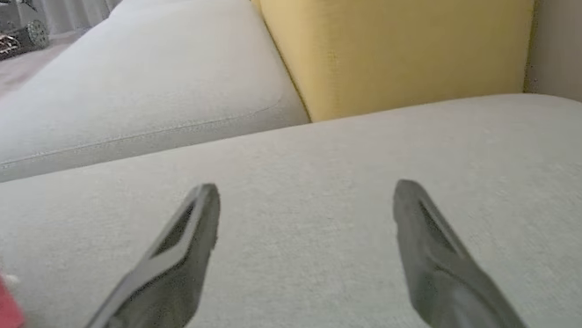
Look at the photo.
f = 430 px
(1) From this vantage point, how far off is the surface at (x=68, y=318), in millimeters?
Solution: around 262 mm
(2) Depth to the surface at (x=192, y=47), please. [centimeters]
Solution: around 88 cm
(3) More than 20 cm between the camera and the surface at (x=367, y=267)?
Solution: yes
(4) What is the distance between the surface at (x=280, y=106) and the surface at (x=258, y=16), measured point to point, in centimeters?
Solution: around 70 cm
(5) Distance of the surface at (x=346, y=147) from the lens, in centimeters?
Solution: around 41 cm
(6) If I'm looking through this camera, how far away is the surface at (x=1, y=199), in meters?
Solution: around 0.42 m
